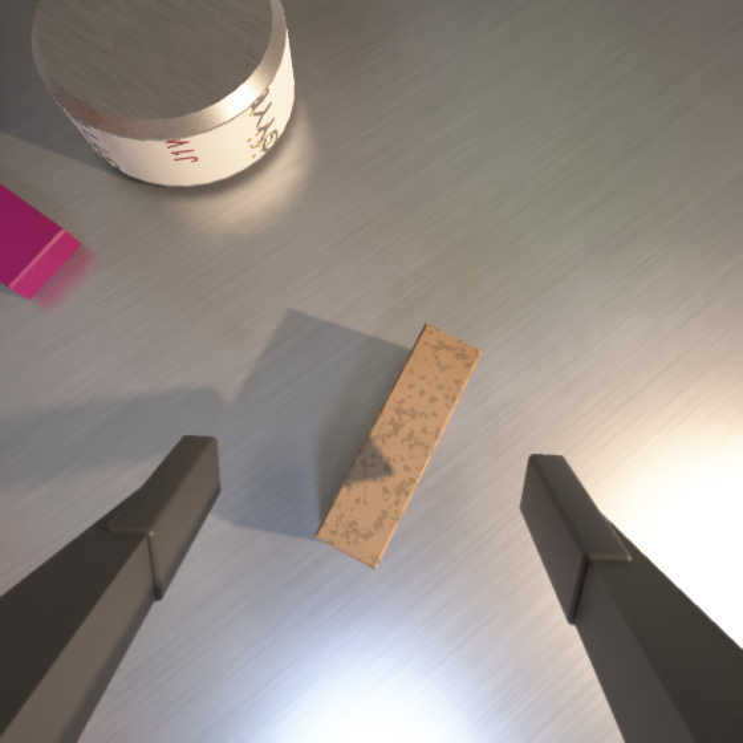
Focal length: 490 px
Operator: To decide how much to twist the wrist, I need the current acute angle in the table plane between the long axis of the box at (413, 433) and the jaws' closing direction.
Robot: ~65°.
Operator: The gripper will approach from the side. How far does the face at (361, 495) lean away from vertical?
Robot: ~90°.
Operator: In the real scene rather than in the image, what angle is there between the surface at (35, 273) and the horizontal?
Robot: ~89°.
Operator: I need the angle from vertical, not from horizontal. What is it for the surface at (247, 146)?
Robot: ~0°.
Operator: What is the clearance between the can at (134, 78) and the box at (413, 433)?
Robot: ~94 mm.
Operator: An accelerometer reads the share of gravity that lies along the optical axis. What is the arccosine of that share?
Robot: ~12°.
